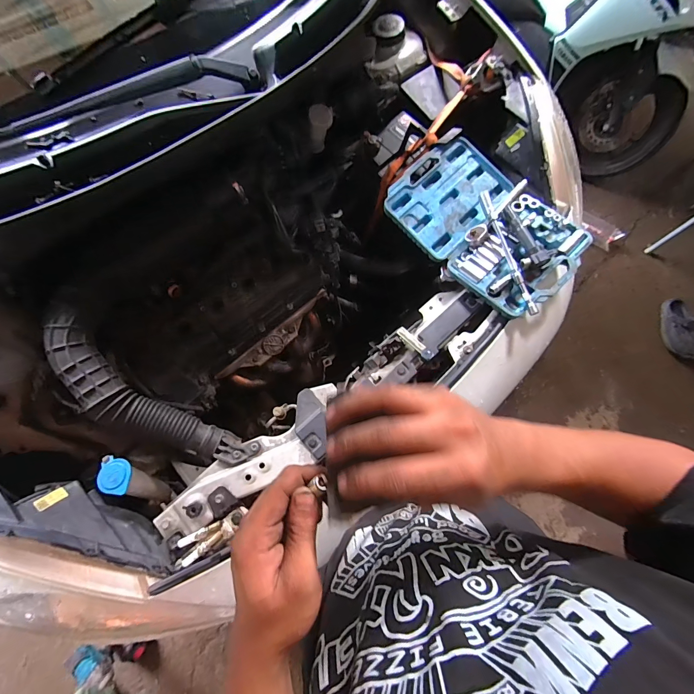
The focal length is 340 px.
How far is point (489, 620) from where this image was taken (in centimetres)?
24.0

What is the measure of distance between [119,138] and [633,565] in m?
0.856

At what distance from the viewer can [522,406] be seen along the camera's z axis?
142.2 cm

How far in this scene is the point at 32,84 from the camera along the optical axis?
53.0cm

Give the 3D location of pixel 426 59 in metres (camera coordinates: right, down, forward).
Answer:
(0.201, -0.725, 0.847)

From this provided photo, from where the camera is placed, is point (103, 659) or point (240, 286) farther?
point (103, 659)

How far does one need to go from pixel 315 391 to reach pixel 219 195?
43.2 cm

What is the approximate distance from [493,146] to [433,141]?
26.7 cm

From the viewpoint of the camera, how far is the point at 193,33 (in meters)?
0.622

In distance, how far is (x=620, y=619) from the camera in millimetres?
202

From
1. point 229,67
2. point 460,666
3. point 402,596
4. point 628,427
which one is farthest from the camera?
point 628,427

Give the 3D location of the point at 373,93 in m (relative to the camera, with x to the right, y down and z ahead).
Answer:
(0.061, -0.579, 0.766)

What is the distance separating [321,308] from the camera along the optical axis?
1.006 m

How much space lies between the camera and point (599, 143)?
5.232 feet

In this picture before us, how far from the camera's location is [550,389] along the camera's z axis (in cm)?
164.7

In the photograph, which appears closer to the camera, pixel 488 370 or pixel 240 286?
pixel 488 370

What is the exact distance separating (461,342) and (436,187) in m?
0.339

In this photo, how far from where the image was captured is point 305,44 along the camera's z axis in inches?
25.21

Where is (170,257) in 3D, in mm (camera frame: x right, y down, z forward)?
(-348, -176, 662)

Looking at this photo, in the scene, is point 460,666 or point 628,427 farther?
point 628,427

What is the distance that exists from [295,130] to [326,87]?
4.71 inches

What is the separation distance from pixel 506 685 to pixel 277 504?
16.9cm

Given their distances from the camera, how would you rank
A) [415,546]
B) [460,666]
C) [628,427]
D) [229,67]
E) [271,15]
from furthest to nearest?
[628,427]
[271,15]
[229,67]
[415,546]
[460,666]
